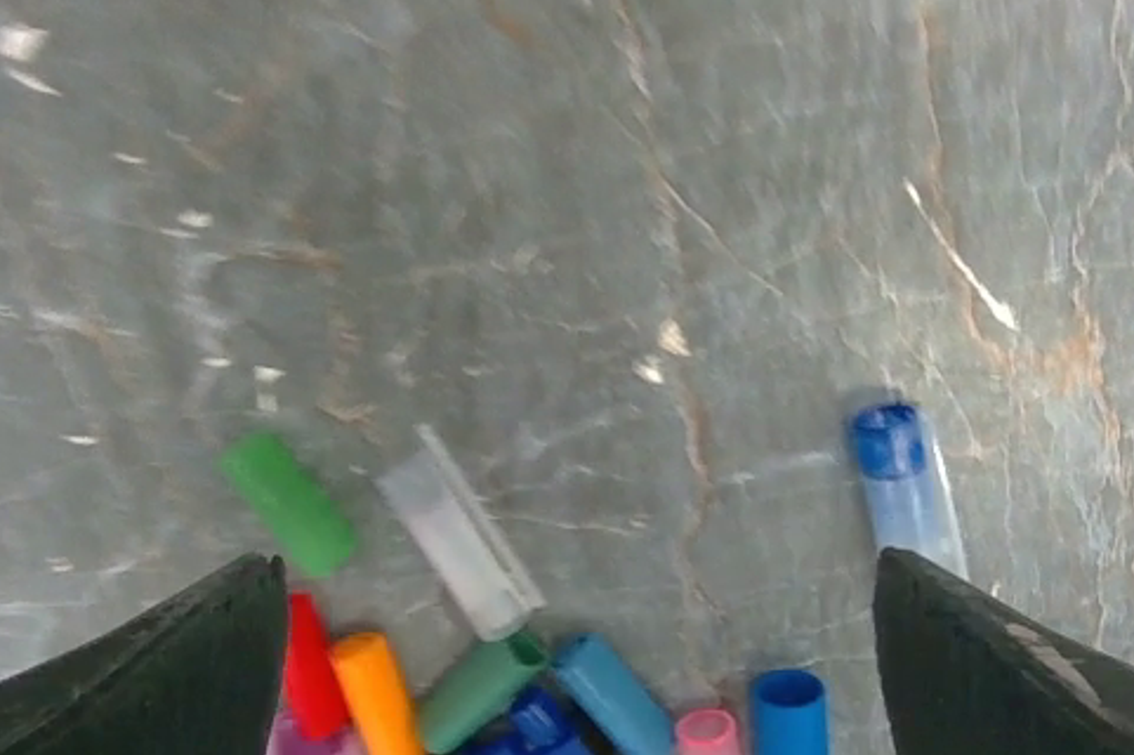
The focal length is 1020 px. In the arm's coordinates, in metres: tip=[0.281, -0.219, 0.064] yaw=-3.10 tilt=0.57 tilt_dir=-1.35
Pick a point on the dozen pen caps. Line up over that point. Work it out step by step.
Dozen pen caps: at (380, 704)
Where the gripper would land: (610, 455)
Offset right in the picture ≈ -0.047 m
Offset up in the picture ≈ -0.053 m
Picture right, in the arm's axes = (cos(yaw), sin(yaw)) = (cos(-3.10), sin(-3.10)) = (-0.999, -0.042)
Picture up, in the arm's axes = (-sin(yaw), cos(yaw)) = (0.042, -0.999)
Move = offset right × picture right + offset up × picture up = -0.047 × (-0.999, -0.042) + (-0.053) × (0.042, -0.999) = (0.045, 0.055) m
Target = tip + move = (0.281, -0.219) + (0.045, 0.055) = (0.326, -0.164) m
Length of the move = √(0.045² + 0.055²) = 0.071 m
Lined up before the move (within 0.02 m)? 0.071 ≥ 0.02, so no
